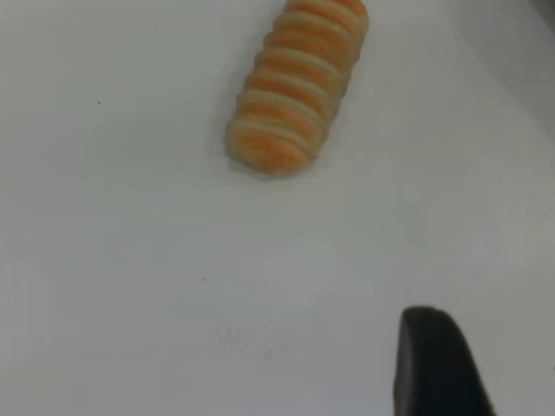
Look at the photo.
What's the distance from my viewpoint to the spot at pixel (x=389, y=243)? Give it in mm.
About 509 mm.
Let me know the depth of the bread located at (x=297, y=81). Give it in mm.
About 502 mm.
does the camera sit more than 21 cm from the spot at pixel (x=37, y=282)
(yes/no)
Yes.
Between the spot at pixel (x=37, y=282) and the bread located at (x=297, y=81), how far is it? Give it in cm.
About 20.6 cm.
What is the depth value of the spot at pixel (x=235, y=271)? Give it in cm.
About 49.1 cm.
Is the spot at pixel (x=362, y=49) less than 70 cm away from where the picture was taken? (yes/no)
Yes.
